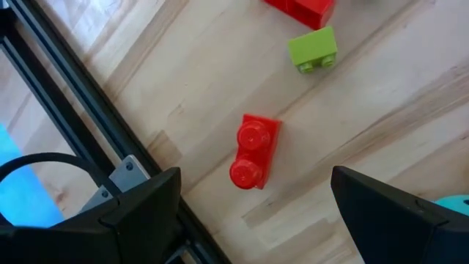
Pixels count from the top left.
> width check, the green block seen at column 314, row 50 vs 6.3 centimetres: is it wider
A) No
B) Yes
A
> width check, the red block seen at column 255, row 149 vs 7.4 centimetres: is it wider
A) No
B) Yes
A
> Where along the depth axis is the green block seen at column 314, row 50, counting from the camera?
A) 8.8 centimetres
B) 17.1 centimetres
B
